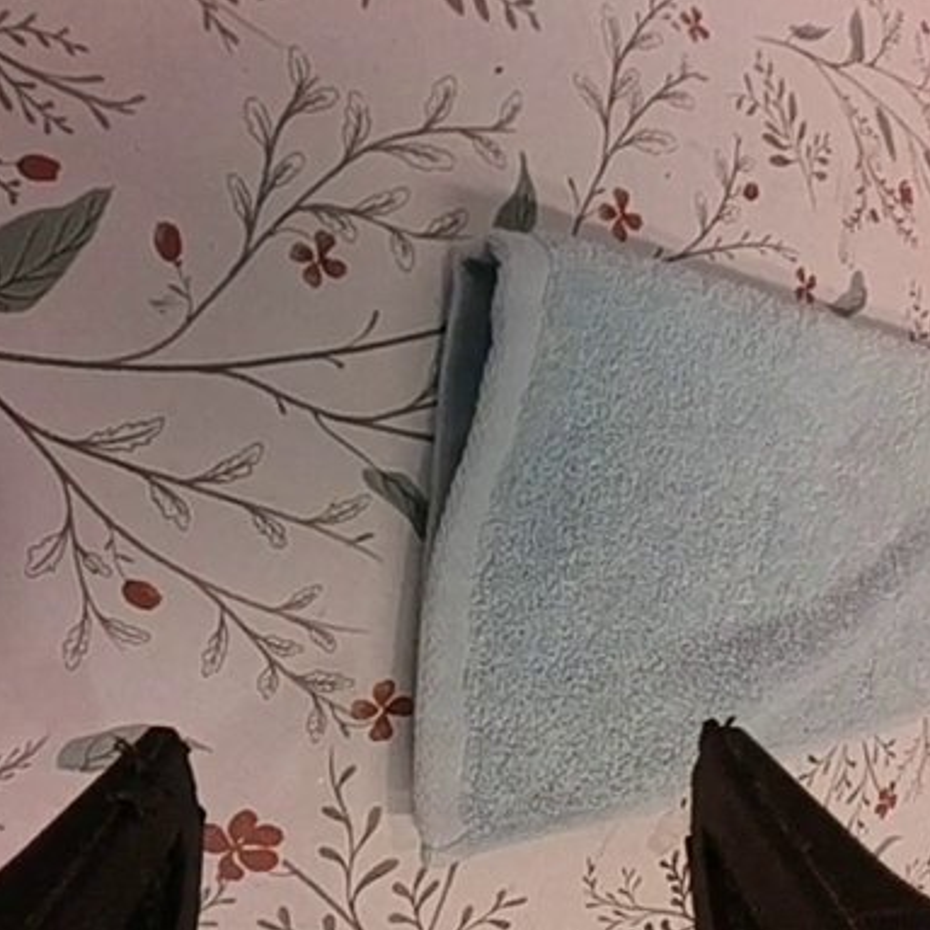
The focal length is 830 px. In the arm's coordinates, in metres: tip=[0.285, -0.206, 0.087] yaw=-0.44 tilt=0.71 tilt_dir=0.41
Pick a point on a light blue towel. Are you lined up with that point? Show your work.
Light blue towel: pixel (722, 500)
Going straight down, the gripper lands at: (253, 623)
Error right in the image: about 0.132 m
Error up in the image: about 0.019 m
Image right, in the arm's axes = (cos(yaw), sin(yaw)) = (cos(-0.44), sin(-0.44)) = (0.905, -0.426)
Image up, in the arm's axes = (-sin(yaw), cos(yaw)) = (0.426, 0.905)
Move = error right * image right + error up * image up = 0.132 * (0.905, -0.426) + 0.019 * (0.426, 0.905) = (0.128, -0.039) m
Goal = tip + move = (0.285, -0.206) + (0.128, -0.039) = (0.413, -0.245) m
Distance to move = sqrt(0.128^2 + (-0.039)^2) = 0.134 m
Lined up (within 0.02 m)? 0.134 >= 0.02, so no
